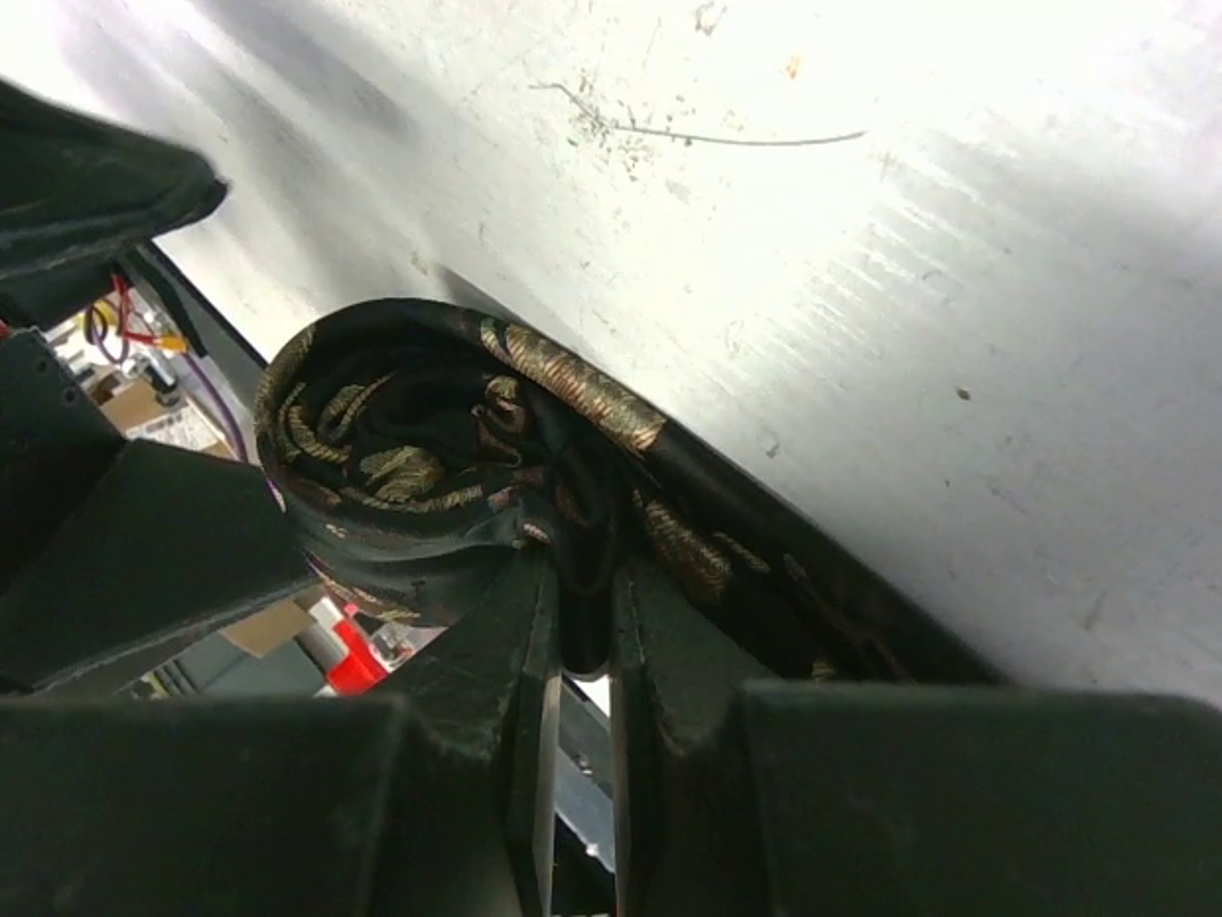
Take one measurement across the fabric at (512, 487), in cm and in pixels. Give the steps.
Real size ≈ 9.8 cm
Opposite edges: (256, 418), (893, 590)
Apparent size = sqrt((893 - 256)^2 + (590 - 418)^2) = 660 px
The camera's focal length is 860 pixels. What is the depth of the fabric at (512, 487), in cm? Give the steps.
Depth = focal length * real size / apparent size = 860 * 9.8 / 660 = 12.8 cm
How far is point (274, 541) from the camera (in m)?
0.183
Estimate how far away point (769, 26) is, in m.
0.066
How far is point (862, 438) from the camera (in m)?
0.090
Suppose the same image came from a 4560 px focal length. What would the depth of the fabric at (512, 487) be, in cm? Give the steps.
Depth = focal length * real size / apparent size = 4560 * 9.8 / 660 = 67.7 cm
